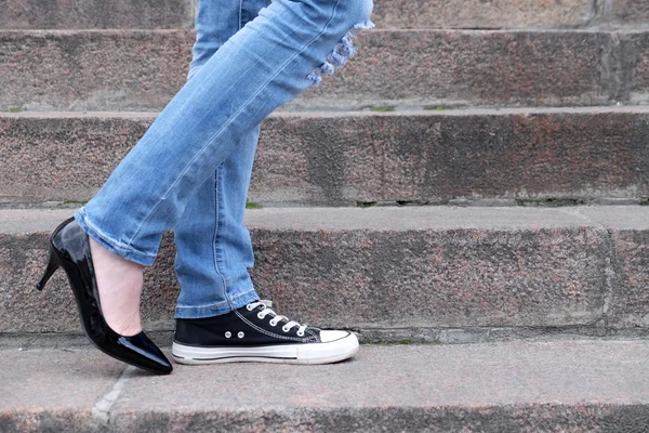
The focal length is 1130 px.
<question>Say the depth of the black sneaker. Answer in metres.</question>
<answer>1.67</answer>
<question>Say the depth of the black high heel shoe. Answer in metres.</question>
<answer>1.54</answer>
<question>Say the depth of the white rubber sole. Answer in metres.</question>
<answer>1.67</answer>
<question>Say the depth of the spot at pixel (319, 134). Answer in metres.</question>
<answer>2.03</answer>
